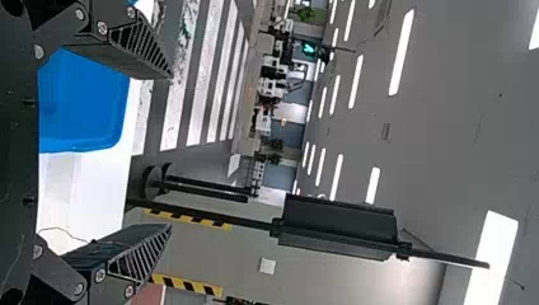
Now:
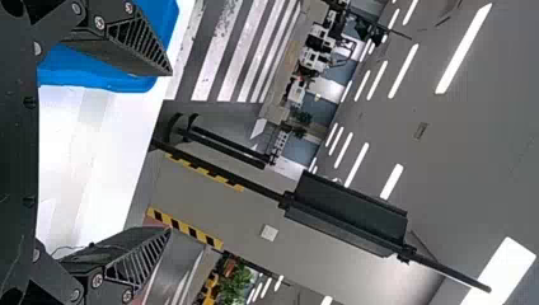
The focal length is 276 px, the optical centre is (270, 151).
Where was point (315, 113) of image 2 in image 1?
[285, 137]
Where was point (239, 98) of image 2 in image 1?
[208, 139]
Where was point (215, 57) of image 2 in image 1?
[176, 105]
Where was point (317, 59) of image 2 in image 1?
[274, 86]
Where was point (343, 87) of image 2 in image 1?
[306, 107]
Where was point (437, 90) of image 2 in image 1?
[390, 92]
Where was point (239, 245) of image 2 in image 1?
[241, 286]
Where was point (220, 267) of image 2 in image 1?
out of view
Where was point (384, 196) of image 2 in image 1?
[369, 201]
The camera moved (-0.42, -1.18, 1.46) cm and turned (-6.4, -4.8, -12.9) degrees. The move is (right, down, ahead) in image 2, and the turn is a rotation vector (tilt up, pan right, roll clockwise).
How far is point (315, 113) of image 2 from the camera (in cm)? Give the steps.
In image 1: (285, 137)
Lens distortion: small
Without the rotation = (285, 137) rotated by (6.4, 4.8, 12.9) degrees = (315, 112)
Shift in y = 112 − 113 = -1 px, too small to triangulate
Depth ≈ 968.2 cm
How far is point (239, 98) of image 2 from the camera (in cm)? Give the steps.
In image 1: (208, 139)
Lens distortion: small
Without the rotation = (208, 139) rotated by (6.4, 4.8, 12.9) degrees = (239, 97)
Shift in y = 97 − 98 = -1 px, too small to triangulate
Depth ≈ 394.9 cm
